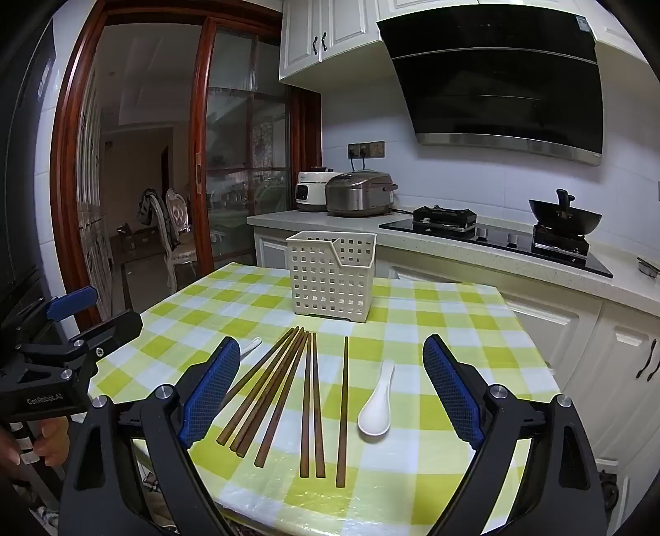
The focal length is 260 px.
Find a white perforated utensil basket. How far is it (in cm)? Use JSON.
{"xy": [331, 266], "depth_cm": 43.1}
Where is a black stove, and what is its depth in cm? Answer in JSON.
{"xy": [546, 244], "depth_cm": 59.6}
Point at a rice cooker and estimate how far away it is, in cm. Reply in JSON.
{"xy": [310, 189], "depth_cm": 129.7}
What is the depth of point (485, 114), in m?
0.753
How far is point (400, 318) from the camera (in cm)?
46.7
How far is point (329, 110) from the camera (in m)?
1.452
